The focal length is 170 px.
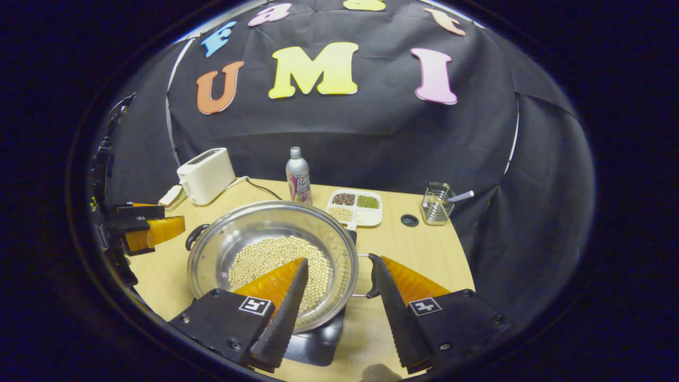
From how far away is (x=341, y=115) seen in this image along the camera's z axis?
55.9 cm

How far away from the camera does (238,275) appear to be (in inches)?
9.18

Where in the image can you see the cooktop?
(318, 345)

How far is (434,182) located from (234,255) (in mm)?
523

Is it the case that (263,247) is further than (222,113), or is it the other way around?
(222,113)

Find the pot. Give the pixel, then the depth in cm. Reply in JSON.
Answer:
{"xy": [254, 228], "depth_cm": 30.3}

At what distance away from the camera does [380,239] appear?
0.394 metres

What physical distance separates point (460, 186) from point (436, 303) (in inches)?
28.48

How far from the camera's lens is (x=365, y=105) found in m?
0.523

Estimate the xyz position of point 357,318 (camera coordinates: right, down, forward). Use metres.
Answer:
(0.029, 0.242, 0.223)

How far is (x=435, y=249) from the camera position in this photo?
352 millimetres

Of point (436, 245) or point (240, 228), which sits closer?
point (240, 228)

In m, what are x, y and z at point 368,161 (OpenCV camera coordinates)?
(0.109, -0.149, 0.644)

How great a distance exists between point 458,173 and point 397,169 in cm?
26.4

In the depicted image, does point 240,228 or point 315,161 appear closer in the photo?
point 240,228

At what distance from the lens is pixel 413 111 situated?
1.634 ft

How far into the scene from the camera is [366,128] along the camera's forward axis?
572mm

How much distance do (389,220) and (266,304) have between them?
0.422m

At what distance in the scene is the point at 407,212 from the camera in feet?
1.561
